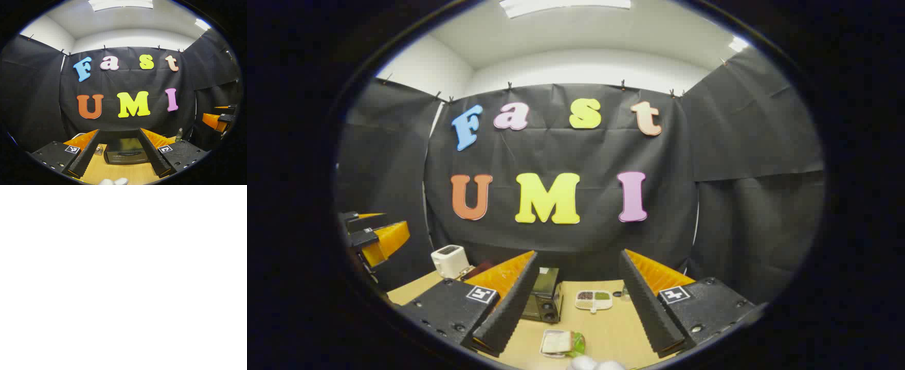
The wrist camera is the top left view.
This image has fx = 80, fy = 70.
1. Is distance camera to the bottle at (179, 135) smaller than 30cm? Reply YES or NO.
NO
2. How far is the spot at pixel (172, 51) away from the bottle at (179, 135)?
116.0cm
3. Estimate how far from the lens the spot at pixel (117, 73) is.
84.3cm
